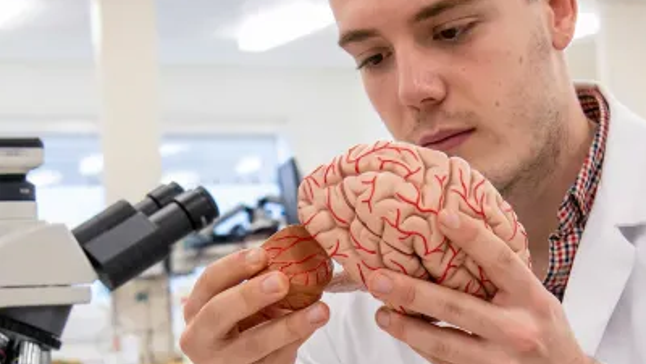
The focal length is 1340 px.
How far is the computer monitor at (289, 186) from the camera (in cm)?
578.1
